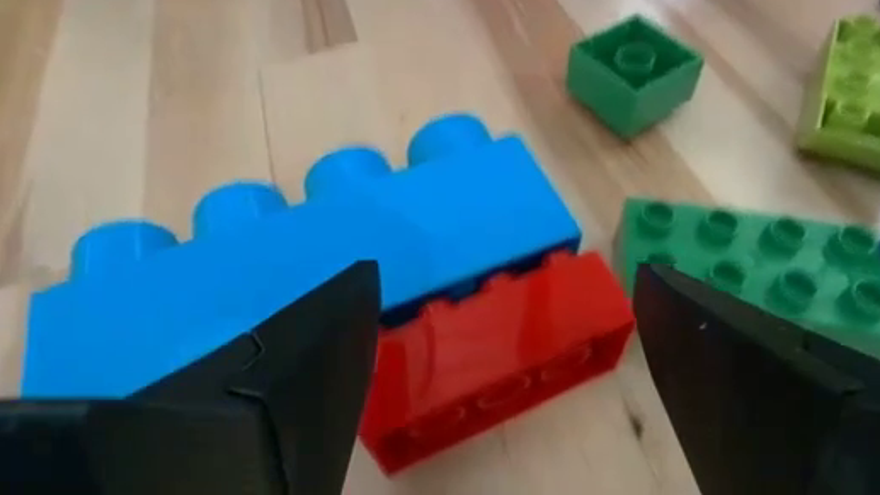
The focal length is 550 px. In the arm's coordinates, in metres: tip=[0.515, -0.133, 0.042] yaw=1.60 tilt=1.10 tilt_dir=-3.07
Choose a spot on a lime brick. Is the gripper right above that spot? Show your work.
Lime brick: pixel (874, 94)
Spot straight below the gripper: (515, 323)
Offset right in the image ≈ 0.118 m
Offset up in the image ≈ 0.081 m
Image right, in the arm's axes = (cos(yaw), sin(yaw)) = (cos(1.60), sin(1.60)) = (-0.029, 1.000)
Image up, in the arm's axes = (-sin(yaw), cos(yaw)) = (-1.000, -0.029)
Move = offset right × image right + offset up × image up = 0.118 × (-0.029, 1.000) + 0.081 × (-1.000, -0.029) = (-0.084, 0.116) m
Goal = tip + move = (0.515, -0.133) + (-0.084, 0.116) = (0.431, -0.017) m
Length of the move = √((-0.084)² + 0.116²) = 0.143 m
Lined up (within 0.02 m)? 0.143 ≥ 0.02, so no
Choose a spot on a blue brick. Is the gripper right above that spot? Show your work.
Blue brick: pixel (453, 220)
Spot straight below the gripper: (515, 323)
Offset right in the image ≈ -0.013 m
Offset up in the image ≈ 0.025 m
Image right, in the arm's axes = (cos(yaw), sin(yaw)) = (cos(1.60), sin(1.60)) = (-0.029, 1.000)
Image up, in the arm's axes = (-sin(yaw), cos(yaw)) = (-1.000, -0.029)
Move = offset right × image right + offset up × image up = -0.013 × (-0.029, 1.000) + 0.025 × (-1.000, -0.029) = (-0.025, -0.014) m
Goal = tip + move = (0.515, -0.133) + (-0.025, -0.014) = (0.490, -0.147) m
Length of the move = √((-0.025)² + (-0.014)²) = 0.029 m
Lined up (within 0.02 m)? 0.029 ≥ 0.02, so no
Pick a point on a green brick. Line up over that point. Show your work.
Green brick: pixel (635, 70)
Spot straight below the gripper: (515, 323)
Offset right in the image ≈ 0.046 m
Offset up in the image ≈ 0.095 m
Image right, in the arm's axes = (cos(yaw), sin(yaw)) = (cos(1.60), sin(1.60)) = (-0.029, 1.000)
Image up, in the arm's axes = (-sin(yaw), cos(yaw)) = (-1.000, -0.029)
Move = offset right × image right + offset up × image up = 0.046 × (-0.029, 1.000) + 0.095 × (-1.000, -0.029) = (-0.096, 0.043) m
Goal = tip + move = (0.515, -0.133) + (-0.096, 0.043) = (0.419, -0.090) m
Length of the move = √((-0.096)² + 0.043²) = 0.105 m
Lined up before the move (within 0.02 m)? 0.105 ≥ 0.02, so no
